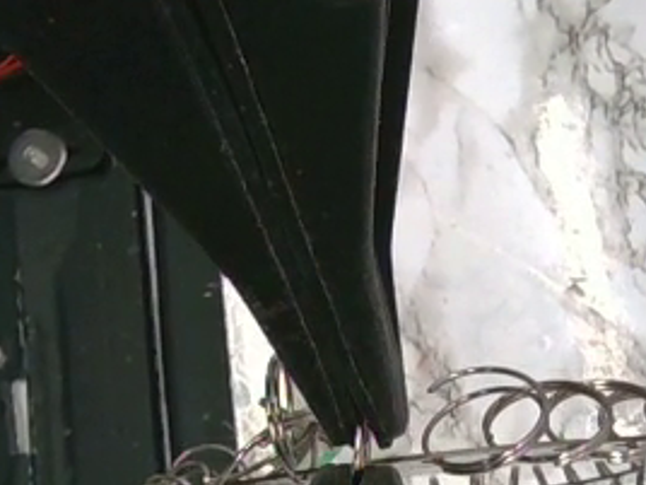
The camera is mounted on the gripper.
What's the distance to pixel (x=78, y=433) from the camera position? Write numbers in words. four hundred fifty millimetres
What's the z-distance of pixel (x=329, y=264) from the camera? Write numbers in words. one hundred nineteen millimetres
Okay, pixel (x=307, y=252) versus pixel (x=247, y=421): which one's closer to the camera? pixel (x=307, y=252)
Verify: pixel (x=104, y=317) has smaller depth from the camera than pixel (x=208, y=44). no
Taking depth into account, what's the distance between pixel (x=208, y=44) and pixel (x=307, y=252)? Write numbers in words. thirty millimetres
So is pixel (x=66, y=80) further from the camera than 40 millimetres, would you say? yes
